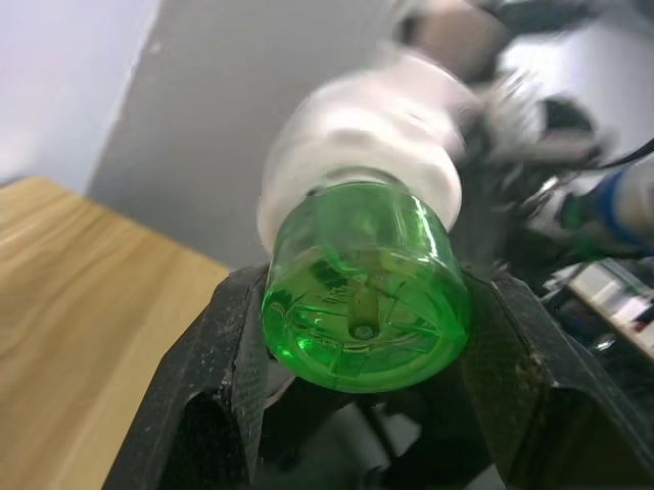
I'm curious how wide the green liquid bottle is. Report lengths in centimeters. Just the number.
=> 3.8
